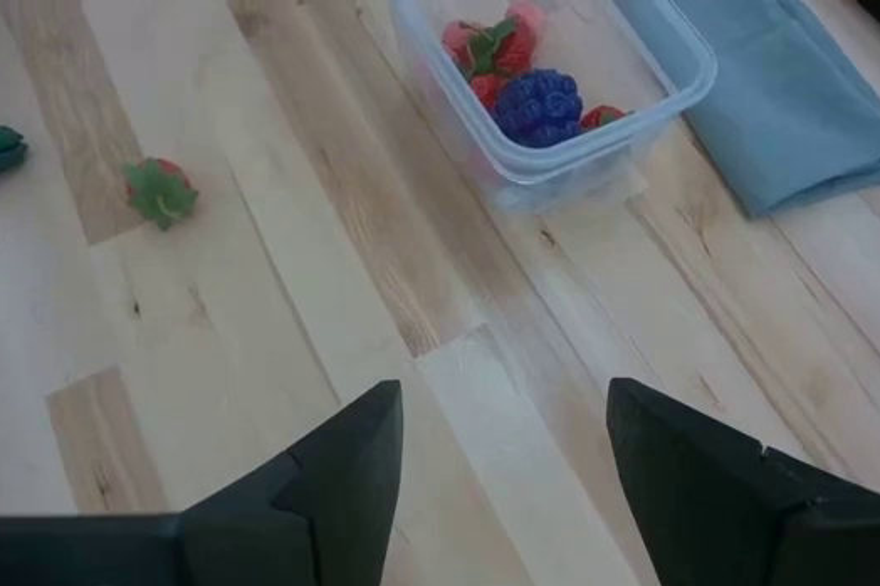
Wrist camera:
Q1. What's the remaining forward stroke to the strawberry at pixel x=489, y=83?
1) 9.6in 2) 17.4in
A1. 1

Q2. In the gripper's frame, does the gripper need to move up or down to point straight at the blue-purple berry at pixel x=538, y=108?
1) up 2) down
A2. 1

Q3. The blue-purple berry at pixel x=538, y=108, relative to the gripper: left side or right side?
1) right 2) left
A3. 1

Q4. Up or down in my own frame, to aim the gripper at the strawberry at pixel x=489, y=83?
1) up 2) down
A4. 1

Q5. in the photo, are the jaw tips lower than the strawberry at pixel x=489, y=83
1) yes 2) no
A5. 1

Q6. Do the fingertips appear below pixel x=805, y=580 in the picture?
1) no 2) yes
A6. 1

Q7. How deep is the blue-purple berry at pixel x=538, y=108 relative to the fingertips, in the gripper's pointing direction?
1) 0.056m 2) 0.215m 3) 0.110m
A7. 2

